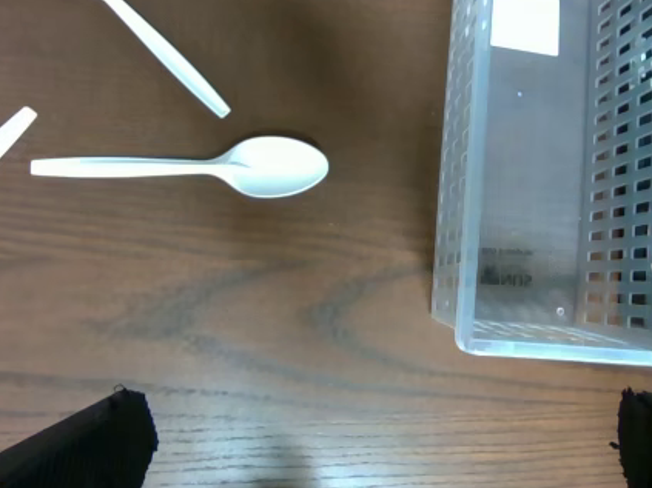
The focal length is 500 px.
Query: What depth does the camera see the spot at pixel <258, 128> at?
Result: 0.314 metres
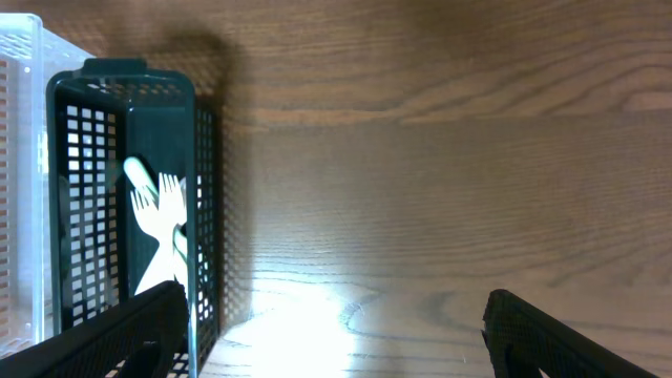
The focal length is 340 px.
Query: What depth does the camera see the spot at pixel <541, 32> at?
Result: 0.342 metres
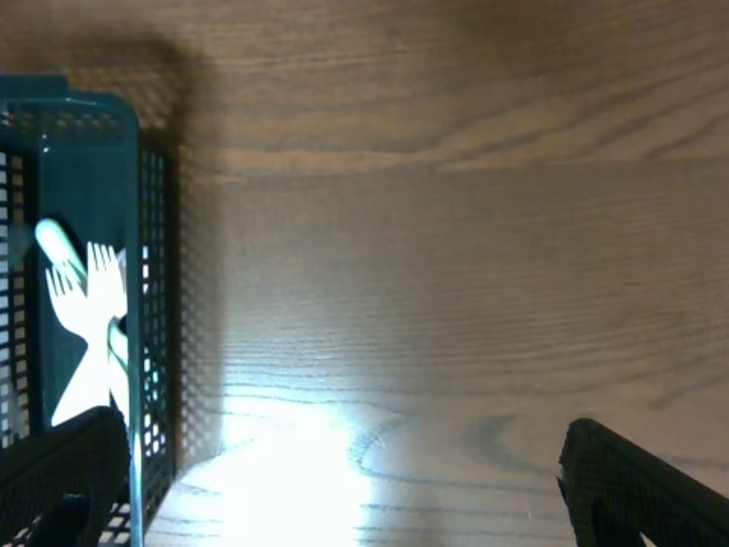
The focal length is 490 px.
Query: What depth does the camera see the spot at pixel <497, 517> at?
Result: 0.371 metres
